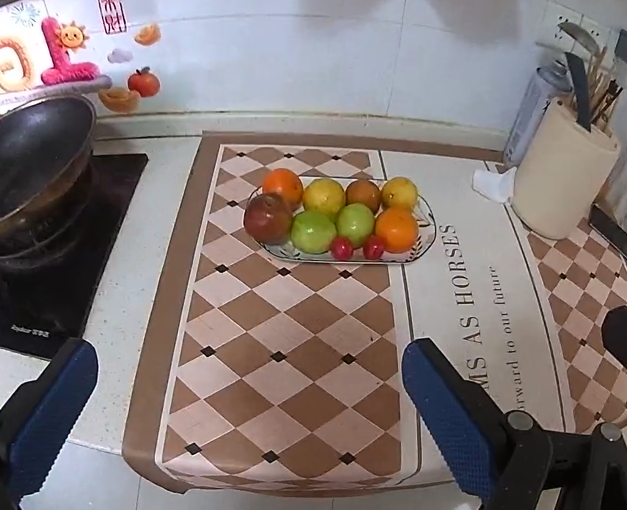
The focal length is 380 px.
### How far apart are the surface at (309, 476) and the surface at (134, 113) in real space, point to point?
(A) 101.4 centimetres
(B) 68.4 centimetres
B

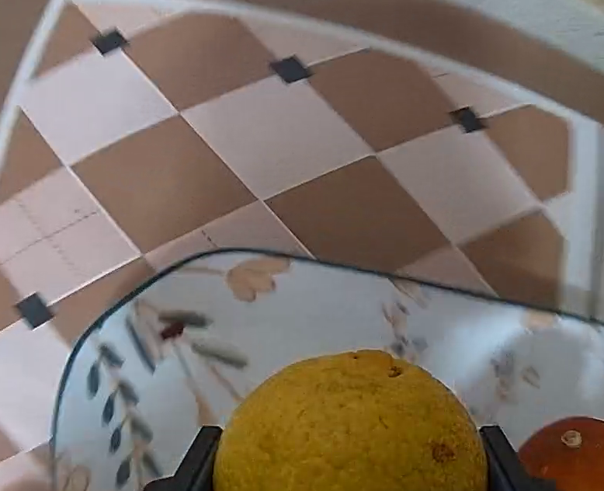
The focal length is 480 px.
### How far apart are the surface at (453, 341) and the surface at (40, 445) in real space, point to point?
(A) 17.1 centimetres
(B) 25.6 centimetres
A

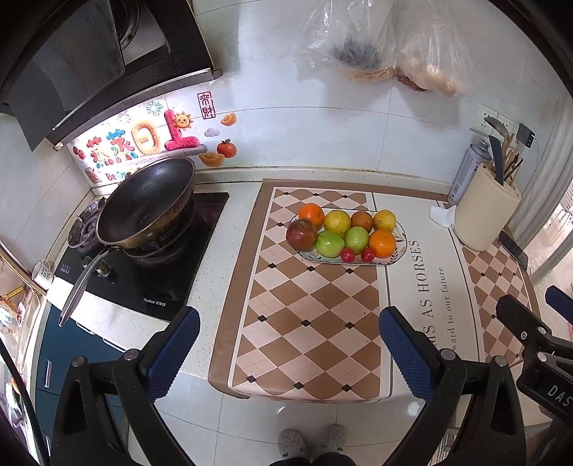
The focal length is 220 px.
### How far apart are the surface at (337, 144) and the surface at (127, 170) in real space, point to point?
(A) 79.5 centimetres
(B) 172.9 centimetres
A

